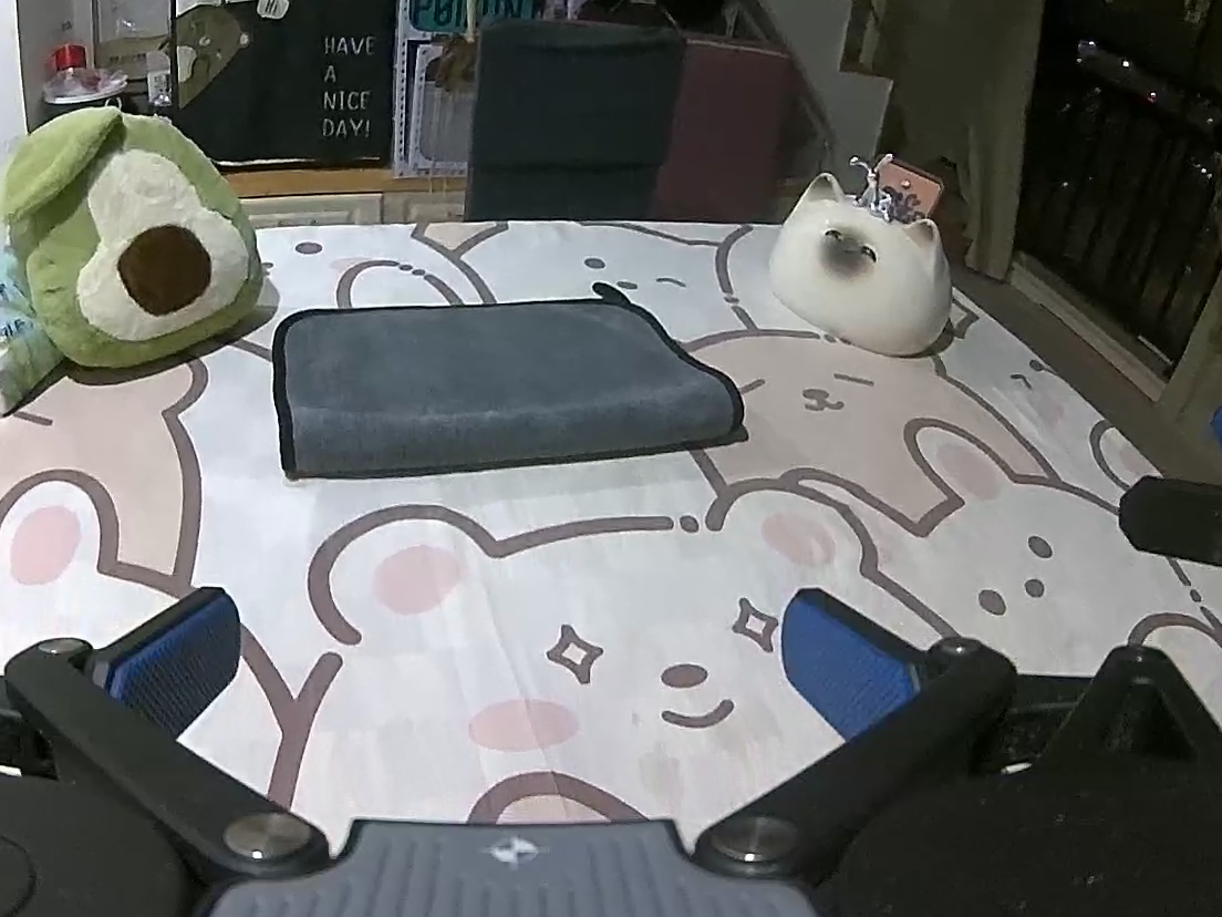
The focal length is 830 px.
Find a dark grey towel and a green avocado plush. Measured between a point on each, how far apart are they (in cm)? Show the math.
Dark grey towel: at (490, 385), depth ≈ 53.5 cm
Green avocado plush: at (126, 247), depth ≈ 49.3 cm
Offset in the image plane ≈ 25.5 cm
Depth offset = 53.5 − 49.3 = 4.2 cm
Straight-line distance = √(offset in the image plane² + depth offset²) = √(25.5² + 4.2²) = 25.8 cm
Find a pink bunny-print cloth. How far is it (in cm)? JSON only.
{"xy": [515, 590], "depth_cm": 41.0}
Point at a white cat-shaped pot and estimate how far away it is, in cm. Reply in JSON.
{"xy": [861, 282], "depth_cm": 62.7}
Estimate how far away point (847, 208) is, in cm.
64.7
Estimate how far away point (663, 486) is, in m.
0.49
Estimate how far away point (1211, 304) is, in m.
1.79
